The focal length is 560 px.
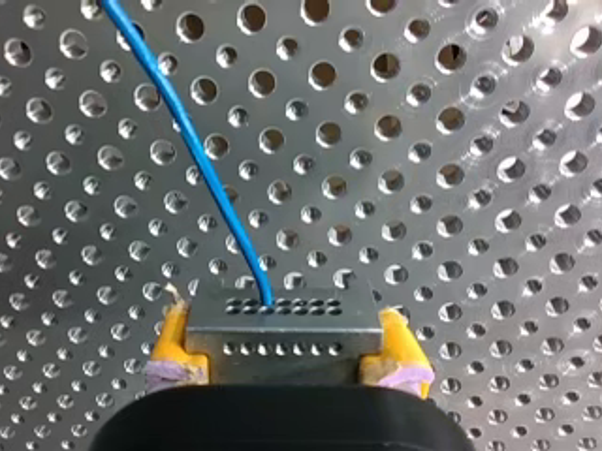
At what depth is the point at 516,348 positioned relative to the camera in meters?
0.23

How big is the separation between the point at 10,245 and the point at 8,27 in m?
0.09

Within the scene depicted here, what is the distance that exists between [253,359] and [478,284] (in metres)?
0.14

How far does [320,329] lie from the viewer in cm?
11.1

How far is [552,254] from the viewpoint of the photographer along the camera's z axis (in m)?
0.21

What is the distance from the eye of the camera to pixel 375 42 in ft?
0.59

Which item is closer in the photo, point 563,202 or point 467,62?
point 467,62

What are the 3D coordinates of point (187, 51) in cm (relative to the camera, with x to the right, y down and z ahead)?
(-3.7, -5.6, 18.4)

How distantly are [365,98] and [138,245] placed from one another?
0.347 feet

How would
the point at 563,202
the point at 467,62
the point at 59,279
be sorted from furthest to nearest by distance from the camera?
1. the point at 59,279
2. the point at 563,202
3. the point at 467,62

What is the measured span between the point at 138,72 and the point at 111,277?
8.6 cm

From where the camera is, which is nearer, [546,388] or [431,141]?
[431,141]

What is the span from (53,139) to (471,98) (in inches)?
5.69

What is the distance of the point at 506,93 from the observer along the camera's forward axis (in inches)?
7.28

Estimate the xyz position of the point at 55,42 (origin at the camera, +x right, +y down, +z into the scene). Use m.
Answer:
(-0.080, -0.060, 0.185)

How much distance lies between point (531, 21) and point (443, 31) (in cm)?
2.6

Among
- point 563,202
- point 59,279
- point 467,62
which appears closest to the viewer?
point 467,62

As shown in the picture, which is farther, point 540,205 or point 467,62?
point 540,205

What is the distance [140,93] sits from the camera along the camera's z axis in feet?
0.63

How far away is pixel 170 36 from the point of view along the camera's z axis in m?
0.18

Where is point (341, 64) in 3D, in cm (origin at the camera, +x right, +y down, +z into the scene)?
(1.3, -5.1, 18.3)

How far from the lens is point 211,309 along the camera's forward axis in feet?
0.38

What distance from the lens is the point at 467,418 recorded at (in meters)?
0.26
